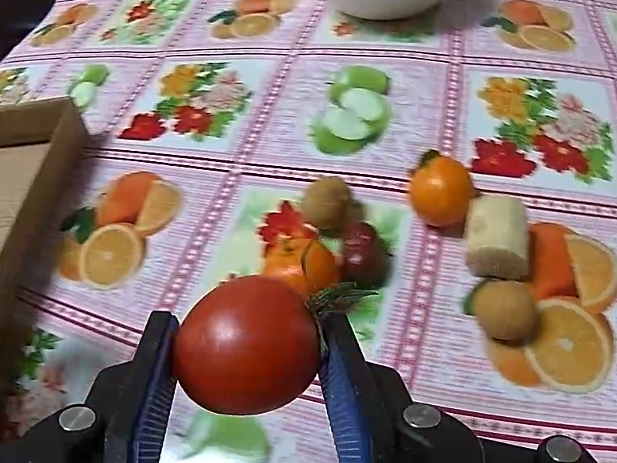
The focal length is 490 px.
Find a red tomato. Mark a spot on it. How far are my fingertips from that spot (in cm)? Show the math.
Where the fingertips would meet: pixel (249, 334), depth ≈ 12.9 cm
Red tomato: pixel (246, 345), depth ≈ 10.1 cm
Forward = object depth - fingertip depth = 10.1 - 12.9 = -2.8 cm
Right of the fingertips ≈ -0.1 cm
Down from the fingertips ≈ -0.6 cm
Total distance = sqrt(forward^2 + right^2 + down^2) = sqrt((-2.8)^2 + (-0.1)^2 + (-0.6)^2) = 2.9 cm
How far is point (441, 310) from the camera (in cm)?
20.5
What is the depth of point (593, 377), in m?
0.16
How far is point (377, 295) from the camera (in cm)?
22.0
